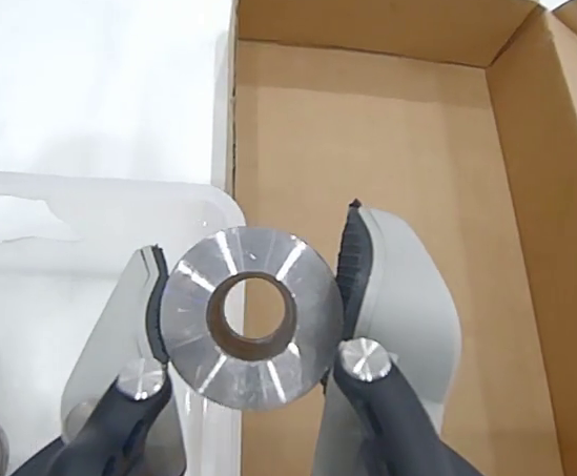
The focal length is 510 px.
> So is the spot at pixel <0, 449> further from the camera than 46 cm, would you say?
No
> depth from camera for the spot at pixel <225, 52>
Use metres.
Its depth is about 0.363 m.
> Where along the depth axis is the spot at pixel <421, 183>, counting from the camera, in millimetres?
About 348 mm from the camera.
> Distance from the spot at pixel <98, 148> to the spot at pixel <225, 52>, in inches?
Straight line: 4.6 in.
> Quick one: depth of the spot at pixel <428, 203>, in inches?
I'd estimate 13.5 in.
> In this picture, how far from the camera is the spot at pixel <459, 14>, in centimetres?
Approximately 35.2 cm.
